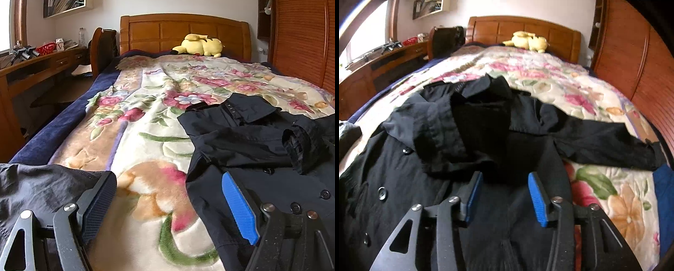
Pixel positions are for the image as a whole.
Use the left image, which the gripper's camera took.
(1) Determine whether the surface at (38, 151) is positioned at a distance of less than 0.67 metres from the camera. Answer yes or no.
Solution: Yes.
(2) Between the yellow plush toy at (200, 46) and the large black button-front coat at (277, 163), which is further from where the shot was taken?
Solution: The yellow plush toy.
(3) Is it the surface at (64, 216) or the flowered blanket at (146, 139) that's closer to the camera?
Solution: The surface at (64, 216).
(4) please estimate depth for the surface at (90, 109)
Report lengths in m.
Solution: ~0.511 metres.
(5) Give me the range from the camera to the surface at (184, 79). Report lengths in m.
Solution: ~0.843 metres.
